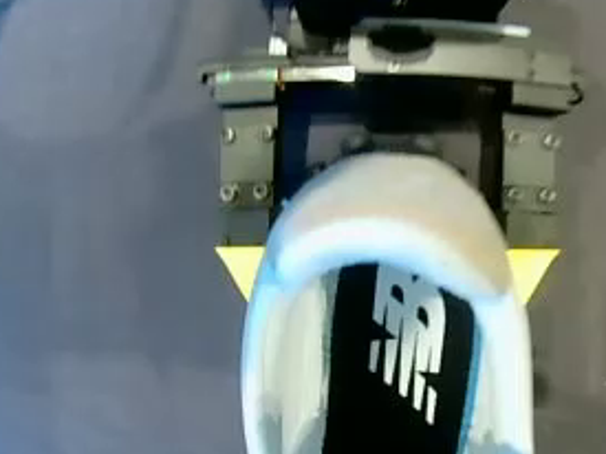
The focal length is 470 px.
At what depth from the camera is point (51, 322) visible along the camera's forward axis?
25.0 cm

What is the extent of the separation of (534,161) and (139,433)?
0.239 m

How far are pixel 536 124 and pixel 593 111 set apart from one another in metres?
0.069

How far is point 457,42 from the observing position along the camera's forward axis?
13.9cm

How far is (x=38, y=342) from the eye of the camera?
0.828 ft

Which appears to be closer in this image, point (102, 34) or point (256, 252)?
point (256, 252)

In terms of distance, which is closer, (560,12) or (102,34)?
(560,12)

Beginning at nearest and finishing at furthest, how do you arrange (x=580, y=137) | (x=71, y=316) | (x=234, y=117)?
(x=234, y=117), (x=580, y=137), (x=71, y=316)

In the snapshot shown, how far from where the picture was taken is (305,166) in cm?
21.6

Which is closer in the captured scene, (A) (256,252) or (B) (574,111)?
(A) (256,252)

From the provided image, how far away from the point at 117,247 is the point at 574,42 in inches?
10.00

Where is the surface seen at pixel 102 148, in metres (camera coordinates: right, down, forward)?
(-0.114, -0.047, 0.243)

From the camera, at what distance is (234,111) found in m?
0.165

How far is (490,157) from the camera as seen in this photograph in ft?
0.646

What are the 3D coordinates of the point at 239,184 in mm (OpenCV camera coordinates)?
(-23, -15, 163)

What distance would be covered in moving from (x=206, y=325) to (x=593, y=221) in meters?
0.194

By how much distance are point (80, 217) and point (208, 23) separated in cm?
12.4

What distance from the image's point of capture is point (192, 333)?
0.744 ft

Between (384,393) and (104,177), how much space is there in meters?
0.187

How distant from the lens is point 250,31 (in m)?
0.226

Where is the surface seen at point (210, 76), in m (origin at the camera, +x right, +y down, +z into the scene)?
(-0.036, -0.056, 0.165)

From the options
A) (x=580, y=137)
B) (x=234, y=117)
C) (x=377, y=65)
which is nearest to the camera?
(x=377, y=65)

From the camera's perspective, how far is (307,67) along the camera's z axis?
0.515 feet
